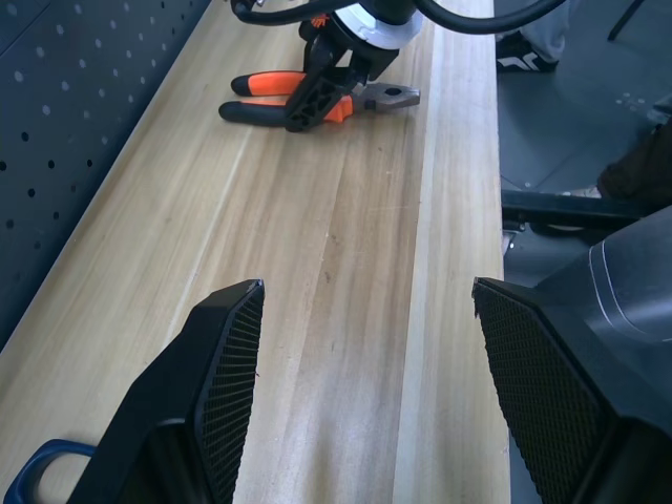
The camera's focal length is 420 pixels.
Can you measure the surface at 163,278 to the surface at 316,412? Answer: around 12.6 cm
Quick one: depth of the surface at 40,349? Answer: around 23.4 cm
How far is the surface at 373,436 from me, looking through this camera? Answer: around 20.2 cm
what is distance between the surface at 237,111 and the surface at 420,125 Answer: around 14.2 cm
What's the depth to the surface at 316,412? Answer: around 20.9 cm
